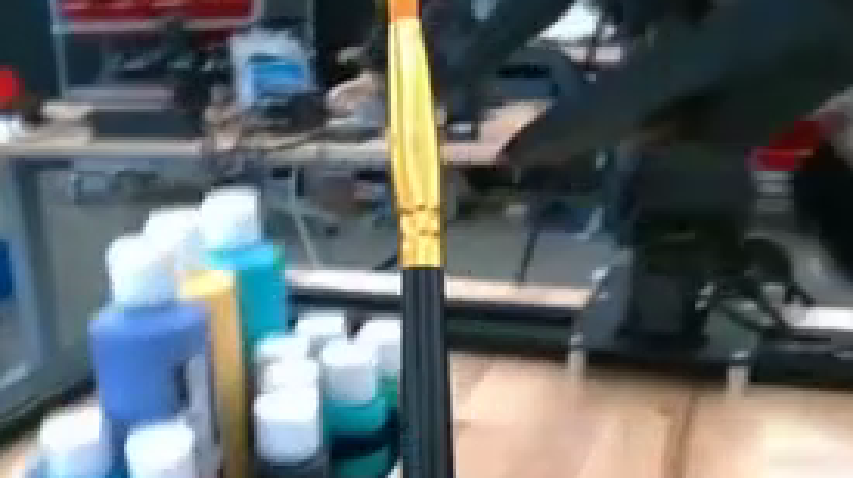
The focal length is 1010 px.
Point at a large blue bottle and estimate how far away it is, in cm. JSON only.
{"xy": [243, 252], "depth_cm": 49.3}
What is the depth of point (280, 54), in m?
2.452
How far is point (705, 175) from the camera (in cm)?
64.3
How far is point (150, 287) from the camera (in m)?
0.405
